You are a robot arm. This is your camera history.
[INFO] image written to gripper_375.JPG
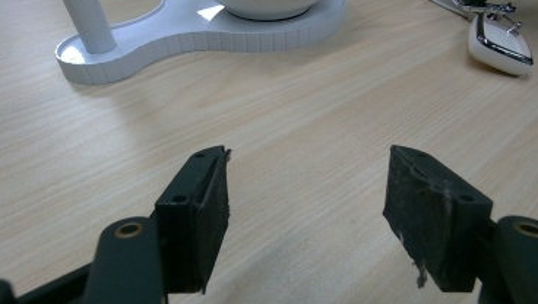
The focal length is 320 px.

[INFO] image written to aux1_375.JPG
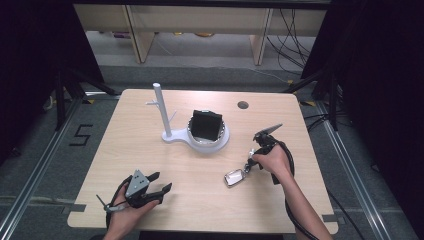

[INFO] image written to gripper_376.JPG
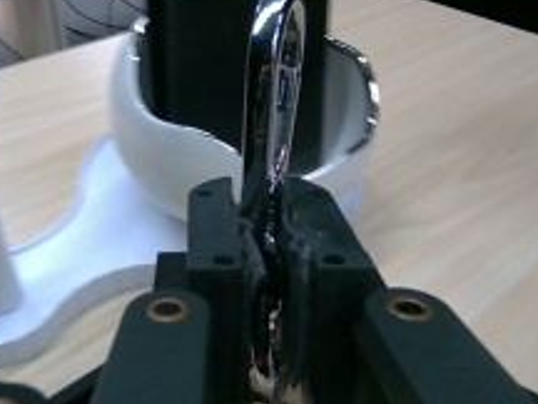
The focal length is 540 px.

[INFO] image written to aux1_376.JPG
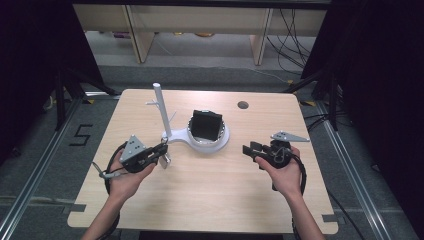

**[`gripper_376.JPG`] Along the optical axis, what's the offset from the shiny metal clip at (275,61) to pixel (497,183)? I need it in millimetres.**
268 millimeters farther.

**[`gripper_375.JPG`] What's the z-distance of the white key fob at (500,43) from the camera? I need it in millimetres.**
Somewhere near 217 millimeters.

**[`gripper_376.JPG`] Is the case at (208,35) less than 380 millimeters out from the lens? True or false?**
true

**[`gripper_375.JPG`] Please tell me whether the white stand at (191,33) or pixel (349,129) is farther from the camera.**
The white stand at (191,33) lies farther out.

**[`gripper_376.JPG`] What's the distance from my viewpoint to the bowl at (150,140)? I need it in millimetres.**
228 millimeters from the camera.

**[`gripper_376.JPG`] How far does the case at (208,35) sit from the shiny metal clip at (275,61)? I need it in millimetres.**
Roughly 152 millimeters in a straight line.

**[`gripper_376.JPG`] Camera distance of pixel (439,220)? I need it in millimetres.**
328 millimeters from the camera.

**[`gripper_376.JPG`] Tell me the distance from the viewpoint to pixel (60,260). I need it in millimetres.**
Close to 260 millimeters.

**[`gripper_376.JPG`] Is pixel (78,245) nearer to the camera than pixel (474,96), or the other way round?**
It looks like pixel (78,245) is nearer.

